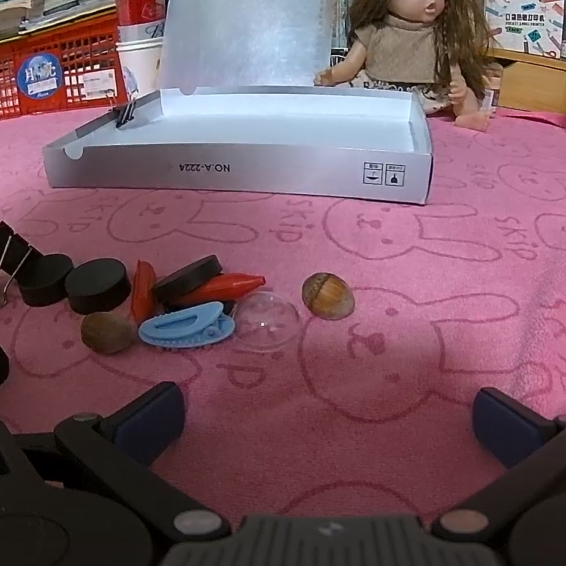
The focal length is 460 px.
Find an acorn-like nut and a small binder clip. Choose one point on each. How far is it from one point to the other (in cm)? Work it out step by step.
Acorn-like nut: pixel (329, 294), depth ≈ 19.7 cm
Small binder clip: pixel (126, 114), depth ≈ 42.5 cm
Gap in the image plane ≈ 28.2 cm
Depth gap = 42.5 - 19.7 = 22.8 cm
Total distance = √(gap in the image plane² + depth gap²) = √(28.2² + 22.8²) = 36.3 cm
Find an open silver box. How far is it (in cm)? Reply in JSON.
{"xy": [240, 173], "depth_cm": 30.2}
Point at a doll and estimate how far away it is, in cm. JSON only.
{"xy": [415, 39], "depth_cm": 49.1}
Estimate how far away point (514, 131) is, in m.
0.505
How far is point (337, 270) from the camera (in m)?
0.235
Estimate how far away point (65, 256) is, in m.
0.220
